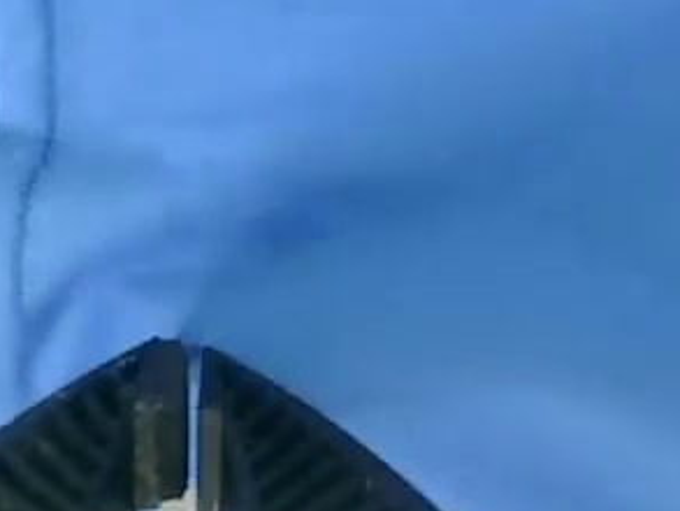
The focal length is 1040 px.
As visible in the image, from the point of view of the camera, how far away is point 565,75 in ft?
0.455

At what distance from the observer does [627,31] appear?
13.6 cm

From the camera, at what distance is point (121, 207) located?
0.475ft

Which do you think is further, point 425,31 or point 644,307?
point 644,307

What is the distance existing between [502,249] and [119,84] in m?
0.059

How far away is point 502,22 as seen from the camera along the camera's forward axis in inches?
5.29

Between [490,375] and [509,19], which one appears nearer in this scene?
[509,19]

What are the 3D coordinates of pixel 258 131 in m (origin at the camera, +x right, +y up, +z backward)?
(-0.011, 0.017, -0.141)

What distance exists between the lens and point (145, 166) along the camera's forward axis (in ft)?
0.469

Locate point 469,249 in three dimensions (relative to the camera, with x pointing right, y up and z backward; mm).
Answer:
(18, 1, -151)

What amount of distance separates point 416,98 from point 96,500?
6.7 centimetres

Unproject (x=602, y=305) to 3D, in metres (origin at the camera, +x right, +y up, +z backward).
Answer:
(0.038, -0.007, -0.156)

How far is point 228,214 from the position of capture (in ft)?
0.482

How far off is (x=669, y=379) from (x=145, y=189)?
8.3cm

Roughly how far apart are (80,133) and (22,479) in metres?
0.054

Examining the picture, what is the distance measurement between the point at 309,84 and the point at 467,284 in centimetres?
3.9

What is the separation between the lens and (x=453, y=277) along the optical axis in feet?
0.503

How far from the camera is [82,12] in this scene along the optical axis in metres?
0.133

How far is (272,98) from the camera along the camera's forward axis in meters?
0.138

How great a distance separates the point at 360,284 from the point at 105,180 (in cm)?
4.0

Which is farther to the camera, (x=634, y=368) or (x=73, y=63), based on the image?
(x=634, y=368)
